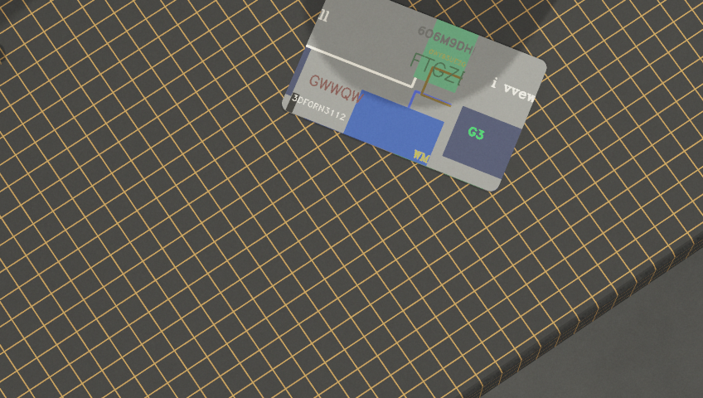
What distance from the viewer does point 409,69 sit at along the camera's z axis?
100.3 cm

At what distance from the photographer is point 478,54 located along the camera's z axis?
3.296ft

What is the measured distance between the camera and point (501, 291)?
984mm

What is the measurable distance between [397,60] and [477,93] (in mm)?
32

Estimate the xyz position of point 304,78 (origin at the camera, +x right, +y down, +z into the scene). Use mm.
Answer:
(-17, -45, 1003)

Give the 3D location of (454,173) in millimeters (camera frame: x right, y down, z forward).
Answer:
(38, -9, 994)

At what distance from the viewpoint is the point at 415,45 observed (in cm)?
100.5

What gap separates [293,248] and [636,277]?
0.411 feet

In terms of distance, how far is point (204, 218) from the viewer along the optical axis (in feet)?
3.25

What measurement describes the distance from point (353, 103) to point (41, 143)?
0.380 ft

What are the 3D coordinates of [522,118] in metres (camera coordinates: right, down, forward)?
(0.063, -0.030, 0.999)

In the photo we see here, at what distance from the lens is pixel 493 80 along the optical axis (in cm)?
100.2

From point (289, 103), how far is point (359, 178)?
0.04 meters

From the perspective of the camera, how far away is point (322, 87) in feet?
3.29

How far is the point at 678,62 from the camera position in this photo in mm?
1005

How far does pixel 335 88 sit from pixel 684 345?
66.2cm

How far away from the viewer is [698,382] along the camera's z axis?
1.61m
